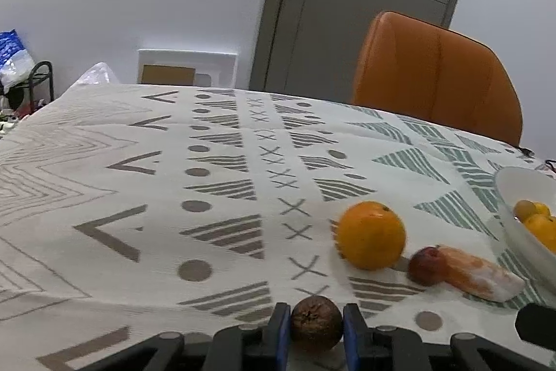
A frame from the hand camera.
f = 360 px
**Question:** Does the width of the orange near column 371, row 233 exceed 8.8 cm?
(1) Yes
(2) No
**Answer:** 2

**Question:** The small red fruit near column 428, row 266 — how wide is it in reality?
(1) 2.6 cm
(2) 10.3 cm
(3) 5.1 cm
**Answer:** 1

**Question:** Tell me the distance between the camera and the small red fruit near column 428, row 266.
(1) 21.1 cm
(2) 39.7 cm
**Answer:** 1

